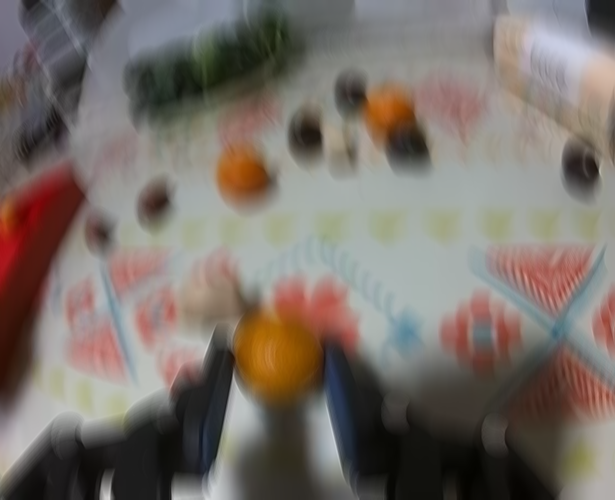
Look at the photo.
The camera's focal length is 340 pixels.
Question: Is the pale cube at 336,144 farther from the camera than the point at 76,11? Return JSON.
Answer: {"result": false}

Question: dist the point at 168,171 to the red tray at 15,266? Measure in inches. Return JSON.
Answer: {"result_in": 6.4}

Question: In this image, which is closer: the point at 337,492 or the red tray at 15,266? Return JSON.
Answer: {"result": "point at 337,492"}

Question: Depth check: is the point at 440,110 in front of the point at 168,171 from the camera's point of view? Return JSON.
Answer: {"result": true}

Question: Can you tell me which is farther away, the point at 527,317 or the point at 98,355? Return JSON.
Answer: {"result": "point at 98,355"}

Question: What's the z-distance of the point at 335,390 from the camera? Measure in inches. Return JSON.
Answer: {"result_in": 3.7}

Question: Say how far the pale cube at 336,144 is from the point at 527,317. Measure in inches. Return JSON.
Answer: {"result_in": 5.8}

